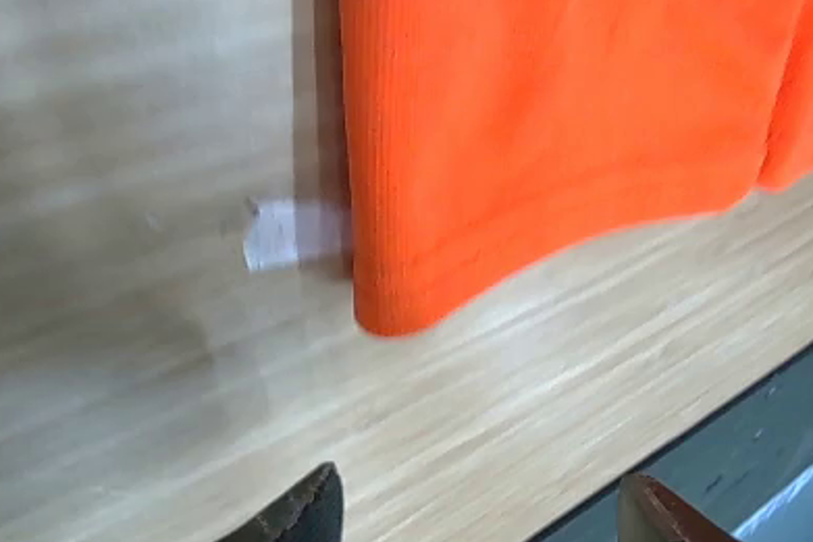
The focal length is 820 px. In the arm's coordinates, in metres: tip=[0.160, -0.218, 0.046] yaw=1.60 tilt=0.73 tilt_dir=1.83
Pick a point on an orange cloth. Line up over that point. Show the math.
Orange cloth: at (587, 57)
Where the gripper would land: (360, 373)
Gap right in the picture ≈ 0.050 m
Gap up in the picture ≈ 0.058 m
Picture right, in the arm's axes = (cos(yaw), sin(yaw)) = (cos(1.60), sin(1.60)) = (-0.029, 1.000)
Picture up, in the arm's axes = (-sin(yaw), cos(yaw)) = (-1.000, -0.029)
Move = gap right × picture right + gap up × picture up = 0.050 × (-0.029, 1.000) + 0.058 × (-1.000, -0.029) = (-0.059, 0.048) m
Goal = tip + move = (0.160, -0.218) + (-0.059, 0.048) = (0.101, -0.170) m
Length of the move = √((-0.059)² + 0.048²) = 0.076 m
Lined up already (within 0.02 m)? 0.076 ≥ 0.02, so no
